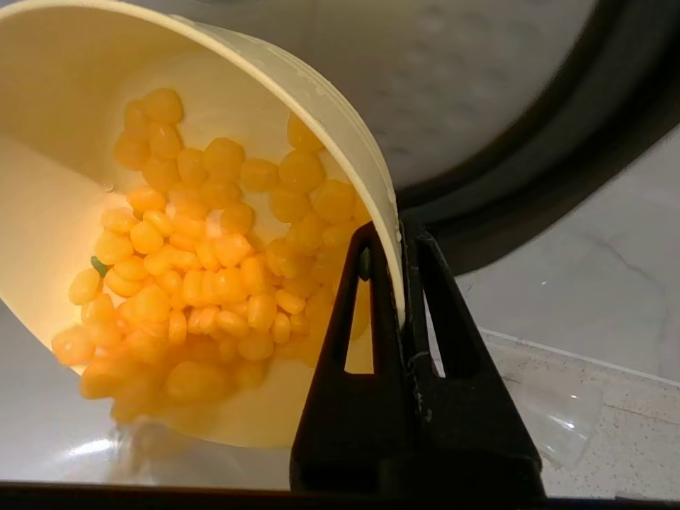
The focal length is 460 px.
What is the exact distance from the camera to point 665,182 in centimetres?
31.1

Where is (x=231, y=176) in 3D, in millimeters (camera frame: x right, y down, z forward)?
(-40, -29, 168)

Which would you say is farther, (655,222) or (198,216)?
(655,222)

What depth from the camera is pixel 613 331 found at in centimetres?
39.0

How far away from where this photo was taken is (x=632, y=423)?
426mm

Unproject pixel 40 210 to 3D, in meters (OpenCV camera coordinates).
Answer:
(-0.112, -0.017, 0.172)

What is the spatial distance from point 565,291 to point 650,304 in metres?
0.07

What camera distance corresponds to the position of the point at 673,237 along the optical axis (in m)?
0.33

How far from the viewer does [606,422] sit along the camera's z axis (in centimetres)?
42.2

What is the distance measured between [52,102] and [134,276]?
0.215 feet

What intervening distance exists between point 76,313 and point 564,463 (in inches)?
15.68

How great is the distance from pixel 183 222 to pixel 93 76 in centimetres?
5.6

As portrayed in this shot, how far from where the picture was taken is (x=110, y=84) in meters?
0.16

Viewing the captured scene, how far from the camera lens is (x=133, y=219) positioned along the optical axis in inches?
7.10

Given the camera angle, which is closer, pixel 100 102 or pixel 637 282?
pixel 100 102

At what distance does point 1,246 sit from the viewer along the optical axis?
16.4 centimetres

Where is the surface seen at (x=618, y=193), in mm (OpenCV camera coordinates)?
(201, -45, 322)

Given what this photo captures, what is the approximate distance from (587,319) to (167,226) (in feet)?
1.18

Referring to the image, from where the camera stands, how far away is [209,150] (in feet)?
0.55

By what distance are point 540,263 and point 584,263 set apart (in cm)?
3.4
